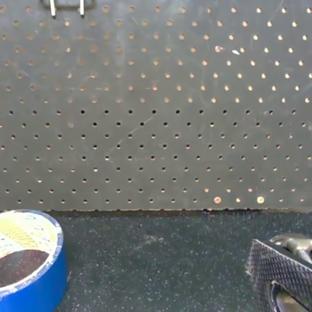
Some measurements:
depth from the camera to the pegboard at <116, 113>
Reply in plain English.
Roughly 0.302m from the viewpoint.

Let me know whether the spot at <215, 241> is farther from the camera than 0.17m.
yes

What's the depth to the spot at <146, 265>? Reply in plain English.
Maybe 0.271m.

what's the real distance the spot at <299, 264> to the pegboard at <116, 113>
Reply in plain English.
Around 0.246m, point to point.

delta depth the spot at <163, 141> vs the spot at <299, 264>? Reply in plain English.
Around 0.235m deeper.

